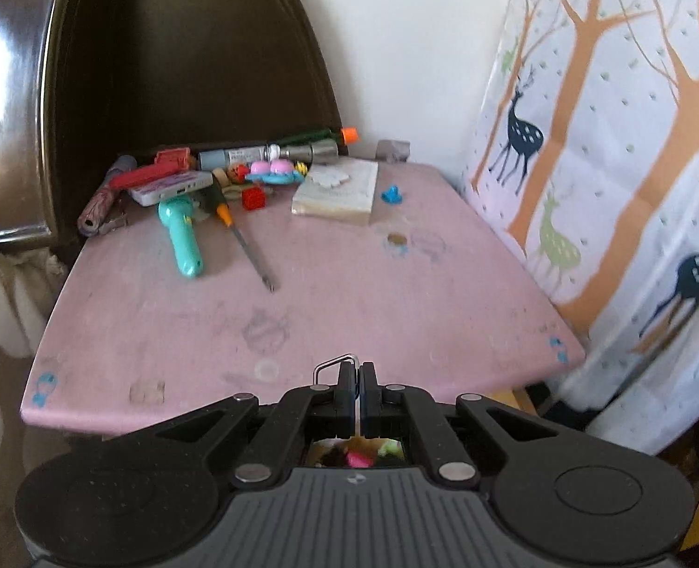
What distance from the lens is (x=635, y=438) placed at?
0.857 ft

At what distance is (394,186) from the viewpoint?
41.6cm

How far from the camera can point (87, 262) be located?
26.1 centimetres

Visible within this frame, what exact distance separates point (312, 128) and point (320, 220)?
6.56 inches

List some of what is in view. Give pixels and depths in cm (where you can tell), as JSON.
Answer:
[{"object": "wire binder clip", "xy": [335, 366]}, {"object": "white wall", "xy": [404, 46], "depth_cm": 40.5}, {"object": "glossy dark wooden headboard", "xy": [172, 70], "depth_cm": 33.0}, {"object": "pink worktop", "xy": [312, 311], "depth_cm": 26.4}, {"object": "deer-printed curtain", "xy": [614, 163], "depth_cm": 22.7}]

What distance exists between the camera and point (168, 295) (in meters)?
0.25

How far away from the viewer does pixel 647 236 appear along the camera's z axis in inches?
8.52

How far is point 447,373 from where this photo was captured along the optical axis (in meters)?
0.24

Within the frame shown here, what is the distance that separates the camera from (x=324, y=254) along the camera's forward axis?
1.041 ft

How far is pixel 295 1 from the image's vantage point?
1.030ft

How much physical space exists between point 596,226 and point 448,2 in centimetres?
37.1

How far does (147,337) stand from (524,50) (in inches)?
18.79

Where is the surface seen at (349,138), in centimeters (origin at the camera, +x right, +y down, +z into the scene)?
(-0.1, -19.4, 43.9)

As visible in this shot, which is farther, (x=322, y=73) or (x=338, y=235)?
(x=322, y=73)

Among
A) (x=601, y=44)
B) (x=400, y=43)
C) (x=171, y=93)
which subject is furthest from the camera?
(x=400, y=43)

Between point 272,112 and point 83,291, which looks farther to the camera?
point 272,112

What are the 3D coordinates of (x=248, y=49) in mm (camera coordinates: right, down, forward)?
(-125, -287, 343)

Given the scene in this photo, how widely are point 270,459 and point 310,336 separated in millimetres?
184
